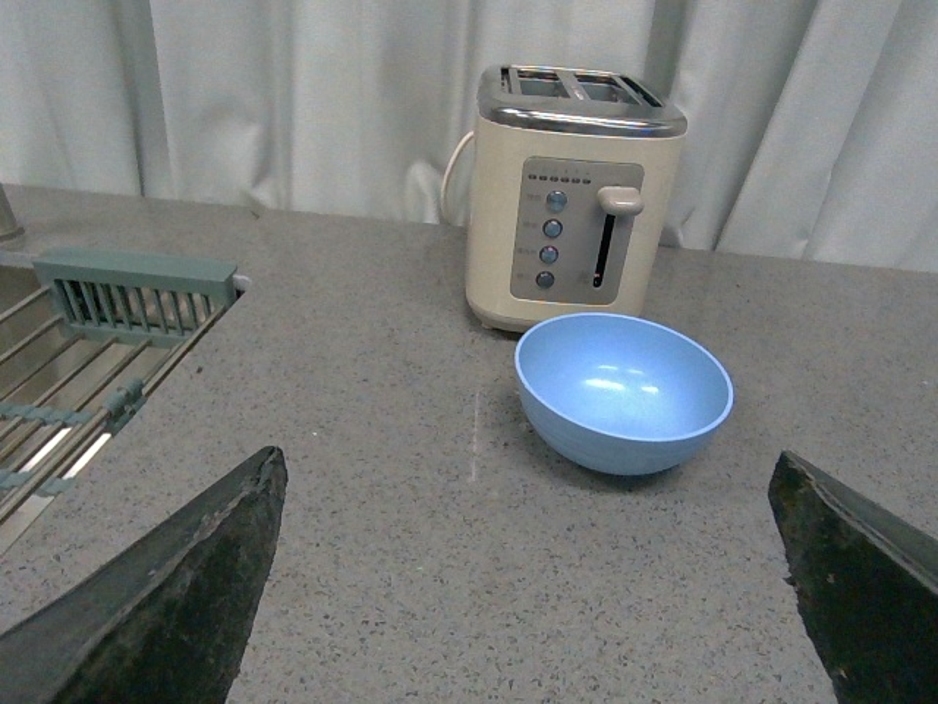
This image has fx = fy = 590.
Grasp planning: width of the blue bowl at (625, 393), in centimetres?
13cm, roughly.
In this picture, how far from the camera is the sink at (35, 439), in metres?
0.48m, roughly.
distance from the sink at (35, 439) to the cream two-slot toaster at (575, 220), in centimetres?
Roughly 47cm.
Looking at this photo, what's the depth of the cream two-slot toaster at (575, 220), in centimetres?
42cm.
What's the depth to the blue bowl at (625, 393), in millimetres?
Depth: 423mm.
